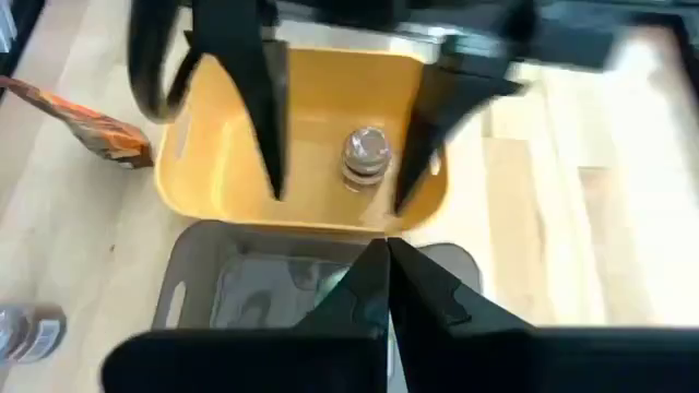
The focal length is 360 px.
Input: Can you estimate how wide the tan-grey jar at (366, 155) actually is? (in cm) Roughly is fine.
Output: 4 centimetres, roughly.
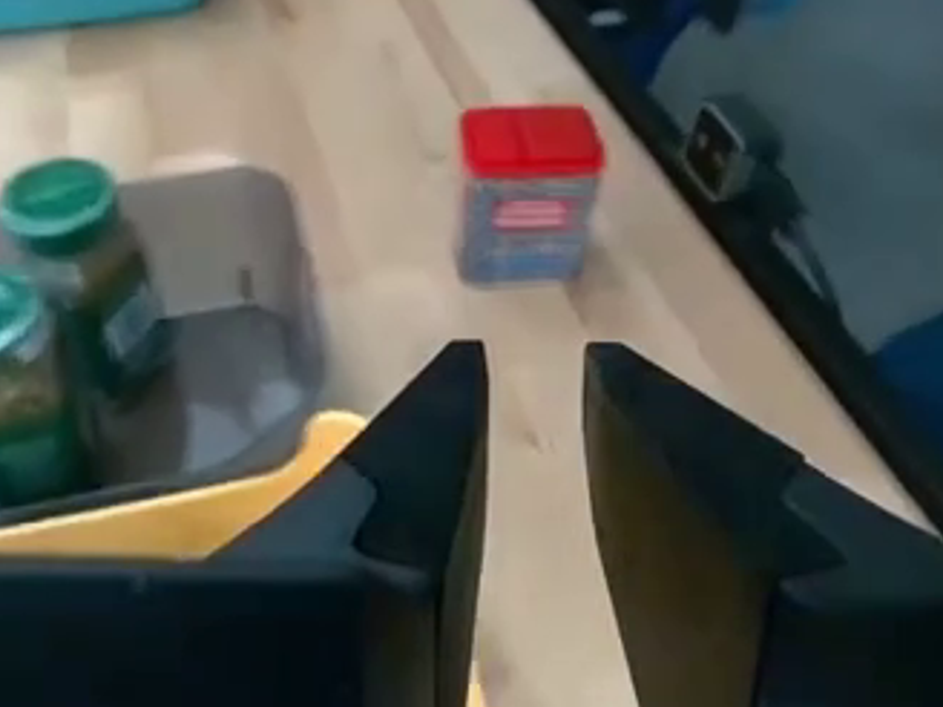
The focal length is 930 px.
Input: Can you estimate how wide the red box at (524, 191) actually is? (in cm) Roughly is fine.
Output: 6 centimetres, roughly.
